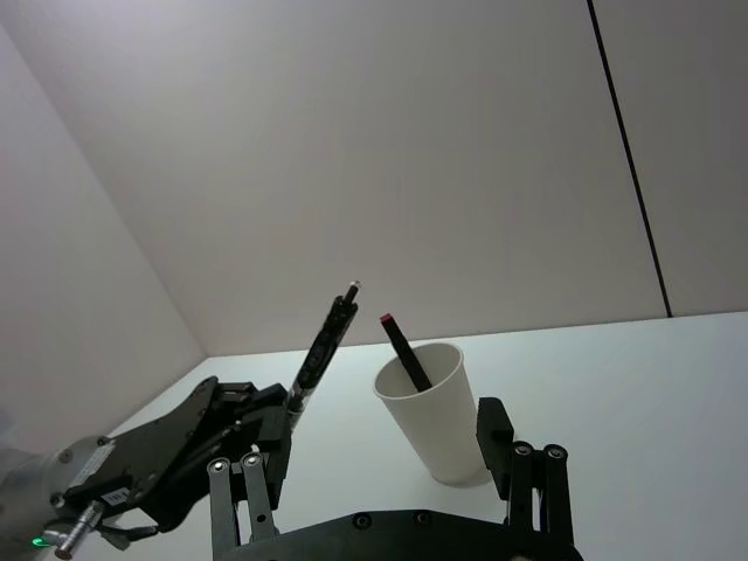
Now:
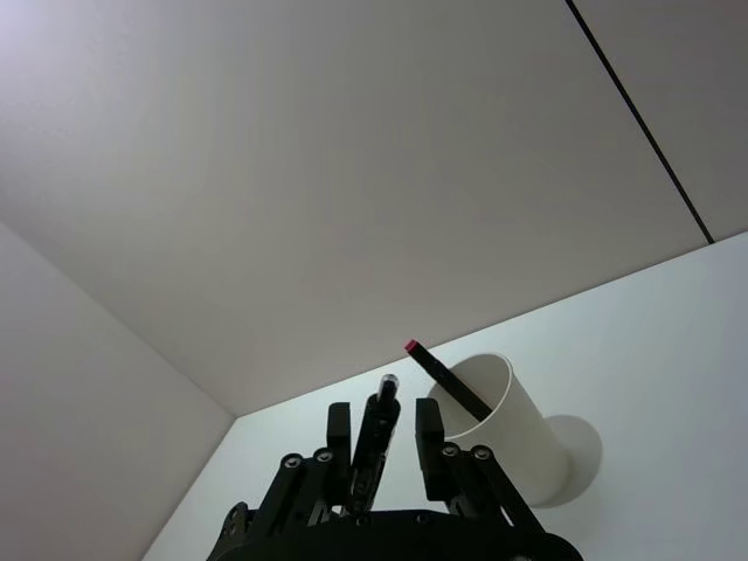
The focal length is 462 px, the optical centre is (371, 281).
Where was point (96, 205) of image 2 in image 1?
[148, 121]
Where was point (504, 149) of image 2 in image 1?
[518, 180]
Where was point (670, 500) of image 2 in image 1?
hidden
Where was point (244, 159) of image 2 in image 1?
[293, 121]
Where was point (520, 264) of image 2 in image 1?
[503, 288]
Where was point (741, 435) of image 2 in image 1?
[629, 467]
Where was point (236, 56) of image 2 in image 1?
[315, 29]
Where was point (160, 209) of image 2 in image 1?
[204, 143]
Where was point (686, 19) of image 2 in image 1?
[696, 117]
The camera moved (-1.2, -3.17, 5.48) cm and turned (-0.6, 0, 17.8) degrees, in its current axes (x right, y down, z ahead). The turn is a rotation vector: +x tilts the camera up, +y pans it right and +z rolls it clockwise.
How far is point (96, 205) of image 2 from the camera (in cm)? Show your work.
Same point in image 1: (148, 121)
Lens distortion: small
Corrected for the turn = (148, 121) rotated by (0.6, 0, -17.8) degrees = (108, 192)
Parallax in y = 192 - 205 = -13 px
Pixels from centre = 192 - 281 = -89 px
Depth = (focal length * move down - pixels from centre * move ahead) / parallax = (462 * (-3.17) - (-89) * 5.48) / (-13) = (-1464.54 - (-487.72)) / (-13) = -976.82 / (-13) = 75.1 cm
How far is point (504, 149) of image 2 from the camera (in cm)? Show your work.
Same point in image 1: (518, 180)
Lens distortion: small
Corrected for the turn = (518, 180) rotated by (0.6, 0, -17.8) degrees = (480, 135)
Parallax in x = 480 - 504 = -24 px
Pixels from centre = 480 - 371 = 109 px
Depth = (focal length * move right - pixels from centre * move ahead) / parallax = (462 * (-1.2) - 109 * 5.48) / (-24) = (-554.4 - 597.32) / (-24) = -1151.72 / (-24) = 48.0 cm
